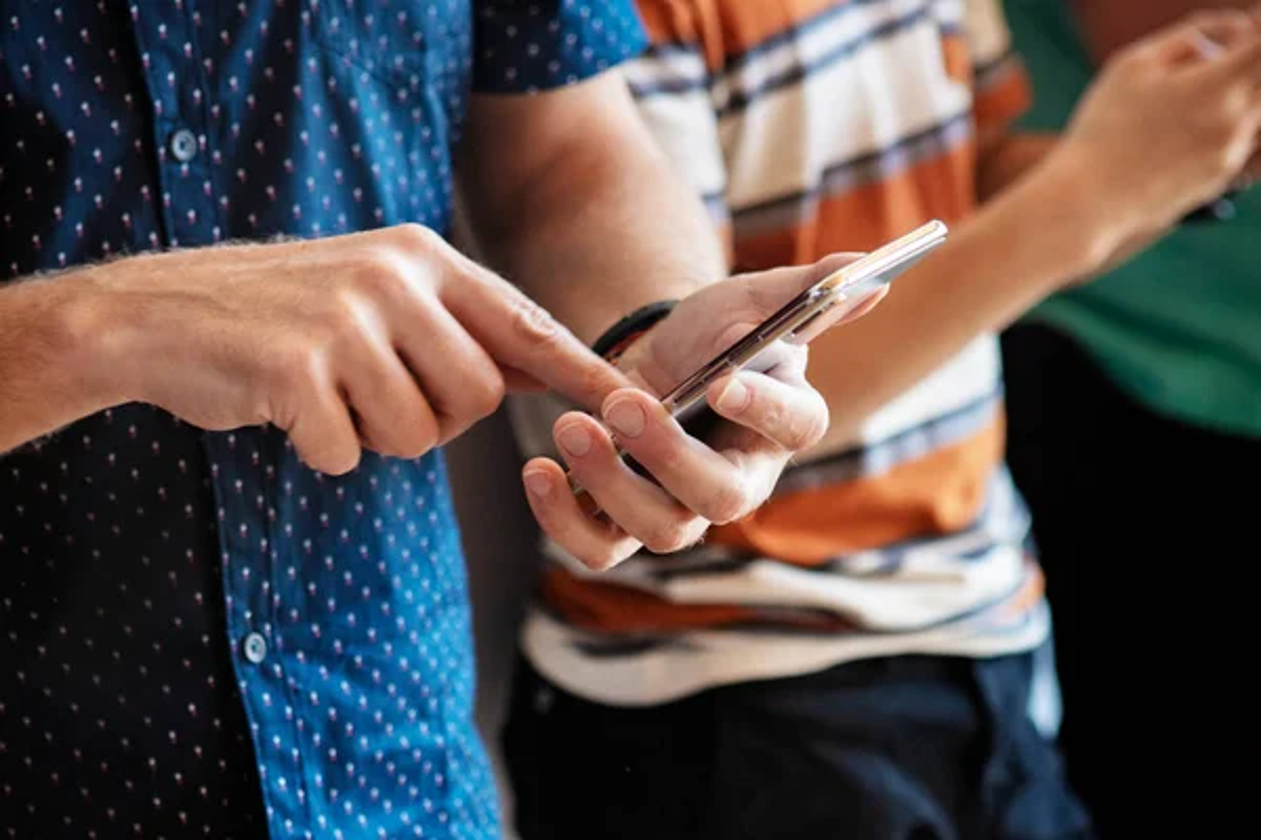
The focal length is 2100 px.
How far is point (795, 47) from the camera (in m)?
0.948
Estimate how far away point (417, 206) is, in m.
0.783
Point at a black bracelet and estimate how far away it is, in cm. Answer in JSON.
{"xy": [633, 326], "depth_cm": 75.9}
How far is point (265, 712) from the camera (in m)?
0.745
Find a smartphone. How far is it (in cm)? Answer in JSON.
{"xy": [801, 318], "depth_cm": 65.3}
